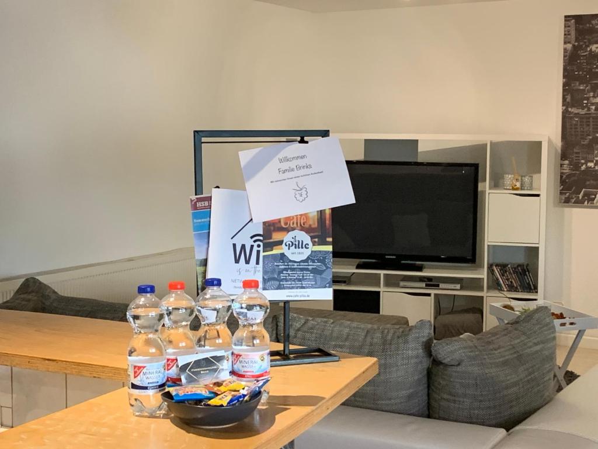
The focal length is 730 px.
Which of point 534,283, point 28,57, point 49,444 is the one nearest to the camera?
point 49,444

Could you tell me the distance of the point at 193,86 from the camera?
5.08m

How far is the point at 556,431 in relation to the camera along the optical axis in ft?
6.12

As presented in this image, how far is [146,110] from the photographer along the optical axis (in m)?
4.63

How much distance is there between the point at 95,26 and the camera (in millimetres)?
4184

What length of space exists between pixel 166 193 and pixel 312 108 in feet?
5.82

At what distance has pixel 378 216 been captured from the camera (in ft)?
18.5

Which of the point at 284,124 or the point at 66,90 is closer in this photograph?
the point at 66,90

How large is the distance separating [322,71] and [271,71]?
0.51 metres

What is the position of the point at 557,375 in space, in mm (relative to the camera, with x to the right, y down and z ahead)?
(1367, 794, 3830)

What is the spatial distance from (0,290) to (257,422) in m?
2.73

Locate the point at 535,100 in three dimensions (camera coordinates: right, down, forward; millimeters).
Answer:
(1782, -932, 5473)

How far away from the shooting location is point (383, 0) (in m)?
5.58

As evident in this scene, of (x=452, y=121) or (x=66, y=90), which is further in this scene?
(x=452, y=121)

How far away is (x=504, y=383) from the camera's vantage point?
2.03 metres

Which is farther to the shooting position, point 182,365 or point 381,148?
point 381,148

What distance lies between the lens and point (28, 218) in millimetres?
3840

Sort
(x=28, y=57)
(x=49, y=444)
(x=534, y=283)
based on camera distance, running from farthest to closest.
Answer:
(x=534, y=283), (x=28, y=57), (x=49, y=444)

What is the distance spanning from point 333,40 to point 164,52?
179 cm

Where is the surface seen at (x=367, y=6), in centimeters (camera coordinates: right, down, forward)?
(54, -174, 580)

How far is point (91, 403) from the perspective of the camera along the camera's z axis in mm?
1317

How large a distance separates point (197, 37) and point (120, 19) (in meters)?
0.81

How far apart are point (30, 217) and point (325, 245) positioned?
8.60 ft
